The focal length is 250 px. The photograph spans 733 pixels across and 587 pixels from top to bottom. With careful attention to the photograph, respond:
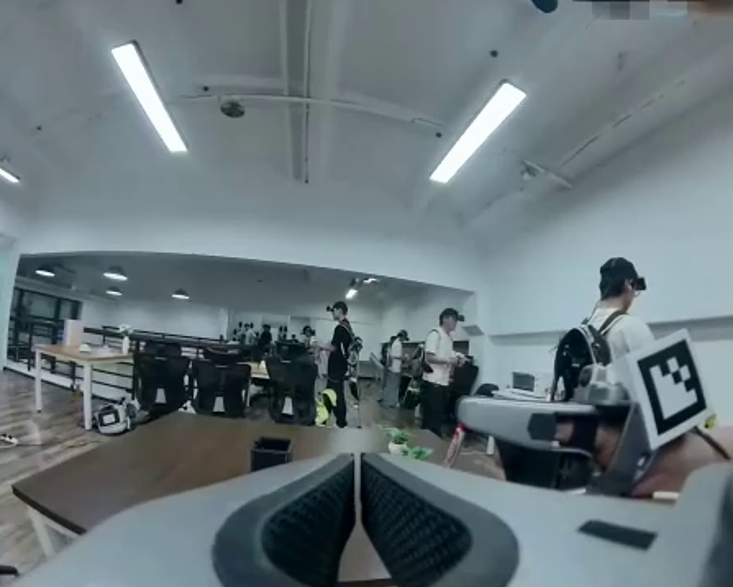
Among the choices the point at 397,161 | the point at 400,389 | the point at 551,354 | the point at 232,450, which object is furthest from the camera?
the point at 400,389

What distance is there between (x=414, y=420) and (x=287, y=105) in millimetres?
4617

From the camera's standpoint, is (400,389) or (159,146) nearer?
(159,146)

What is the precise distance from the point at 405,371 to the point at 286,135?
167.75 inches

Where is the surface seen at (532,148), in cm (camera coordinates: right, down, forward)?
(173.0, -156.7, 222.4)

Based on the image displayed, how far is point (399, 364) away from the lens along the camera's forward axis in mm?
4657

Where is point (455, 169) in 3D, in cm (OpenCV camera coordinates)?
(83.4, -118.3, 221.9)

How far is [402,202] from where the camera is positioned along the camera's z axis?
12.002ft

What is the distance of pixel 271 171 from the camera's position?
3336mm

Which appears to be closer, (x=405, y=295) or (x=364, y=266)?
(x=364, y=266)

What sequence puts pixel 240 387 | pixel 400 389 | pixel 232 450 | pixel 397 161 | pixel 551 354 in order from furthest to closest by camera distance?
pixel 400 389 → pixel 397 161 → pixel 551 354 → pixel 240 387 → pixel 232 450

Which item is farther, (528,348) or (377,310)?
(377,310)

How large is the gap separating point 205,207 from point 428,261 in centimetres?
324.0

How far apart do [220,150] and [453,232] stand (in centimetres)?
353.5

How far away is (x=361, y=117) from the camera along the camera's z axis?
7.812ft

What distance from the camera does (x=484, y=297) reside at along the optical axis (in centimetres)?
359.7

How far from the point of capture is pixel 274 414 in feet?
6.690

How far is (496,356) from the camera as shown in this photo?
10.827ft

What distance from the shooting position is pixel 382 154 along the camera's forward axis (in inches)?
114.15

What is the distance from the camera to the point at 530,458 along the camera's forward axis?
15.4 cm

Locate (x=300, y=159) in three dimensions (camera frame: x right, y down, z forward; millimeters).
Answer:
(-824, -1755, 3021)

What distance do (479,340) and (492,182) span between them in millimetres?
2227

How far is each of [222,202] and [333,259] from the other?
1.788 m
